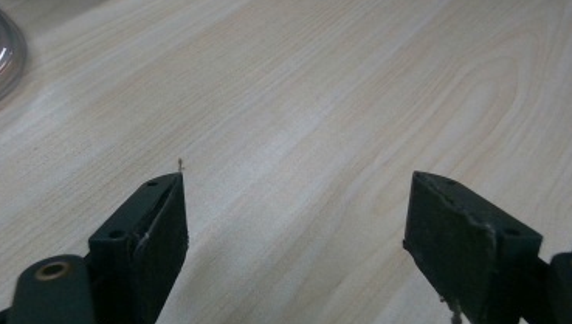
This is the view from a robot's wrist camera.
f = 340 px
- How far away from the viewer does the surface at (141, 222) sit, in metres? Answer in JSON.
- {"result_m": 0.067}
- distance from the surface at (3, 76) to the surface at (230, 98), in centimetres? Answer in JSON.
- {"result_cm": 10.0}
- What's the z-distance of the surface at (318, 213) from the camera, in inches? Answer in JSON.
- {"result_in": 5.2}
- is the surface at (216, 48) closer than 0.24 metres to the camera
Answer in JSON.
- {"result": true}
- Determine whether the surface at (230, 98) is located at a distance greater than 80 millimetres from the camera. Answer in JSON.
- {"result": true}
